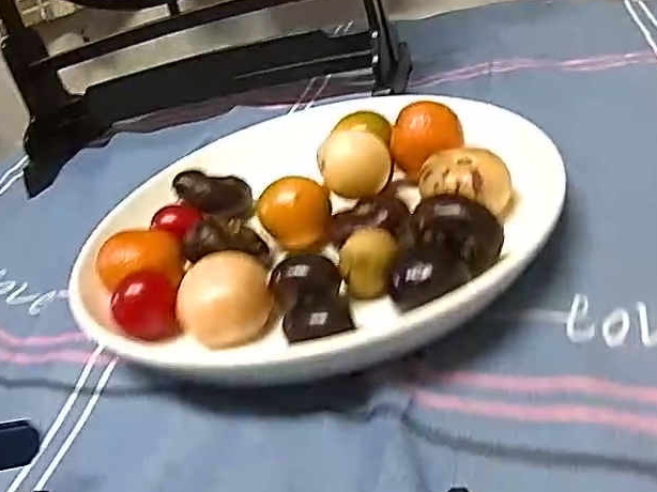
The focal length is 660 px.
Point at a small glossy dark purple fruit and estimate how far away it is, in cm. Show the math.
Position in the image: (425, 274)
Endpoints: (389, 290), (457, 256)
Size in the image = √((457 - 389)² + (290 - 256)²) = 76 px
Actual size ≈ 3.1 cm
Distance = focal length · actual size / size in the image = 660 · 3.1 / 76 = 26.9 cm
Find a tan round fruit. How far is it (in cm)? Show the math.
Position in the image: (223, 297)
Endpoints: (177, 308), (269, 290)
Size in the image = √((269 - 177)² + (308 - 290)²) = 94 px
Actual size ≈ 4.2 cm
Distance = focal length · actual size / size in the image = 660 · 4.2 / 94 = 29.5 cm
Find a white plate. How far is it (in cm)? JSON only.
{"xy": [276, 148], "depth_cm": 42.1}
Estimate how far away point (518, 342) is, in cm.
24.3
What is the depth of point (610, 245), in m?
0.263
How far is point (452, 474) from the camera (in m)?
0.206
